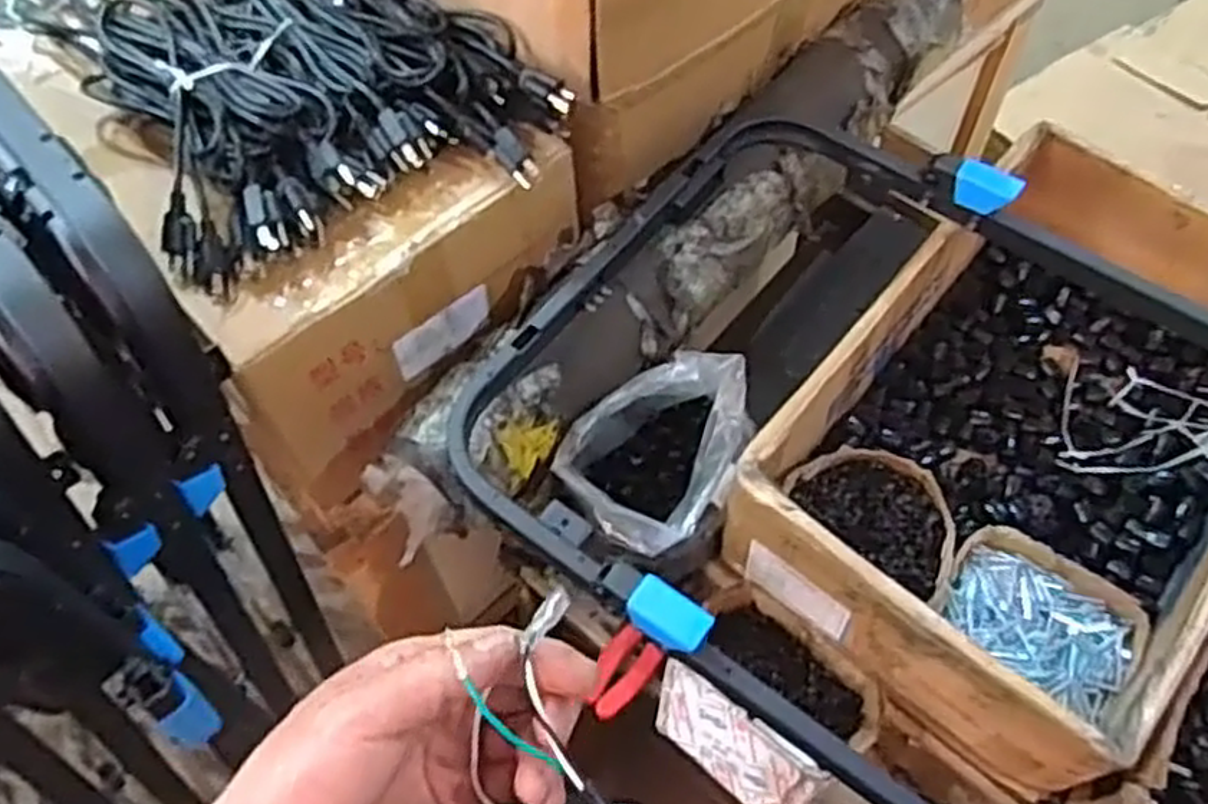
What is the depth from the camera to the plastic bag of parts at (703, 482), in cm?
87.1
